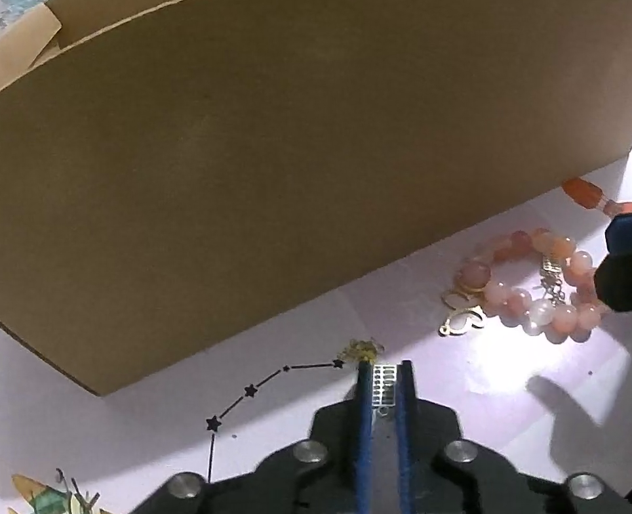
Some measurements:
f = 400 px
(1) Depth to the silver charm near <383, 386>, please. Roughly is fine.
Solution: Roughly 116 mm
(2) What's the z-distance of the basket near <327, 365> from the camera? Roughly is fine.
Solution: I'd need a view that shows the basket, and this one doesn't.
